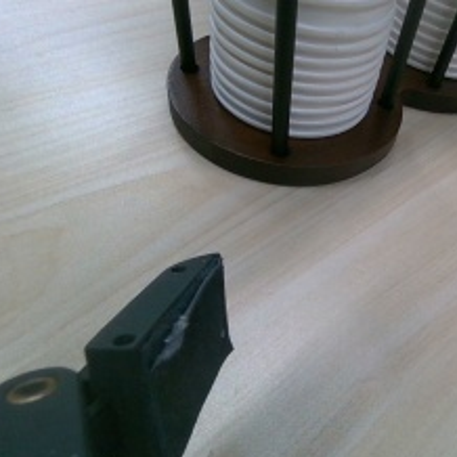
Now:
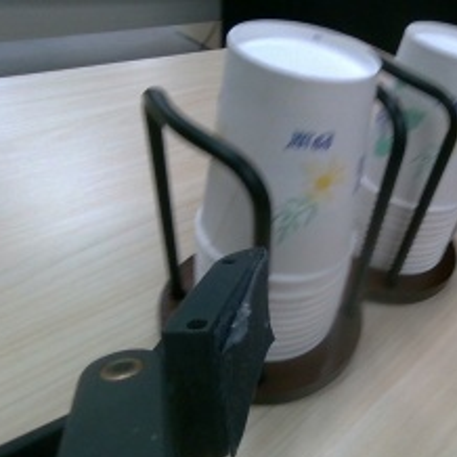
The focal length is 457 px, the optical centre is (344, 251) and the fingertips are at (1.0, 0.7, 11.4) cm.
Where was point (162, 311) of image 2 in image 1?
[173, 86]
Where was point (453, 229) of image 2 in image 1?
out of view
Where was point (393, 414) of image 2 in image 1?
[434, 209]
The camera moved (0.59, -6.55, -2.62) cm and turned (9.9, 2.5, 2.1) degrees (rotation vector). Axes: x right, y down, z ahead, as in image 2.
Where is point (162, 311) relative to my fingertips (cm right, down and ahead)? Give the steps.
Match in image 1: (173, 86)
Lens distortion: small
Without the rotation = (173, 86) rotated by (-9.9, -2.5, -2.1) degrees = (154, 175)
Parallax in y = 175 - 311 = -136 px
Pixels from centre = 175 - 251 = -76 px
Depth = (focal length × move down - pixels from centre × move ahead) / parallax = (457 × (-6.55) - (-76) × (-2.62)) / (-136) = (-2993.35 - 199.12) / (-136) = -3192.47 / (-136) = 23.5 cm
Right of the camera = (x - centre x) × depth / focal length = (162 - 344) × 23.5 / 457 = -9.4 cm
Down from the camera = (y - centre y) × depth / focal length = (311 - 251) × 23.5 / 457 = 3.1 cm
Offset = (right, down, depth) - fingertips = (-9.4, 3.1, 23.5) - (1.0, 0.7, 11.4) = (-10.4, 2.4, 12.1) cm
Would the fingertips close on that exact spot? no
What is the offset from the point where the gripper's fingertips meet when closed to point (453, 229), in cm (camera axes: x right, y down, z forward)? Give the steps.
Match in image 1: out of view, so can't triangulate
Estimated depth ≈ 28.1 cm
Right of the camera = (x - centre x) × depth / focal length = (453 - 344) × 28.1 / 457 = 6.7 cm
Down from the camera = (y - centre y) × depth / focal length = (229 - 251) × 28.1 / 457 = -1.4 cm
Offset = (right, down, depth) - fingertips = (6.7, -1.4, 28.1) - (1.0, 0.7, 11.4) = (5.7, -2.1, 16.7) cm
Would the fingertips close on that exact spot? no
